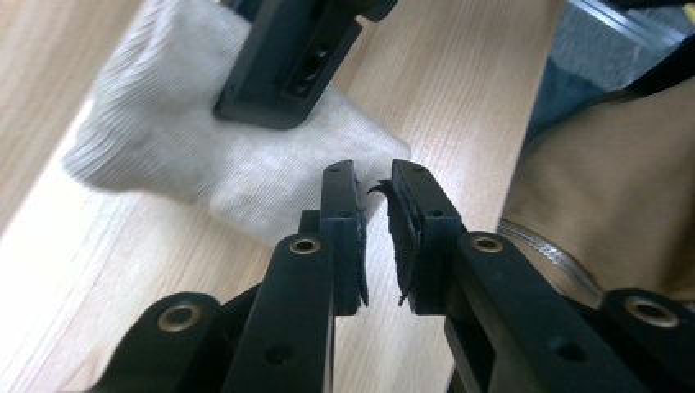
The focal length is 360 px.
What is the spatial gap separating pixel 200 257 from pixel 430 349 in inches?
3.77

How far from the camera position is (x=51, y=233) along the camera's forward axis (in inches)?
4.72

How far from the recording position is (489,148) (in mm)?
161

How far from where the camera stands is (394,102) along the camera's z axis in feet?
0.504

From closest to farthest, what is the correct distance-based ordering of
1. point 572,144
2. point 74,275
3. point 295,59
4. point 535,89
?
point 295,59, point 74,275, point 535,89, point 572,144

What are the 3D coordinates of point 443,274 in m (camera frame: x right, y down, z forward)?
(0.018, 0.015, 0.069)

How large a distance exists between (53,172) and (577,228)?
227 mm

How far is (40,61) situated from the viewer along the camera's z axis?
0.416 ft

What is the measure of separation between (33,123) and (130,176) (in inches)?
2.72

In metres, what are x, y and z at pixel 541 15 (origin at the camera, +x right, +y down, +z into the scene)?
(0.098, -0.092, 0.178)

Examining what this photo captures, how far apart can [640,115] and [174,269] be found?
233 millimetres

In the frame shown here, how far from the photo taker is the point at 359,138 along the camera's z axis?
4.01 inches

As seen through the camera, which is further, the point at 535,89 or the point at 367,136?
the point at 535,89

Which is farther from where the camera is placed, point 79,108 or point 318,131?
point 79,108

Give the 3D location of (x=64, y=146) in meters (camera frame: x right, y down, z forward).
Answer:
(-0.100, -0.018, 0.125)

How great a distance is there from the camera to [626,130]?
185mm

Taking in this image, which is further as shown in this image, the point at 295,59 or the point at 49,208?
the point at 49,208

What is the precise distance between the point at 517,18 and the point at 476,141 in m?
0.070

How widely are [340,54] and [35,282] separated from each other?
0.405 feet

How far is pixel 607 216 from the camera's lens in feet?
0.584

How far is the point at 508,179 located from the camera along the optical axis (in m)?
0.161

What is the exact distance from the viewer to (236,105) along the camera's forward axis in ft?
0.310

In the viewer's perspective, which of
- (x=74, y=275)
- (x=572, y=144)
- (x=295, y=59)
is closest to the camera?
(x=295, y=59)
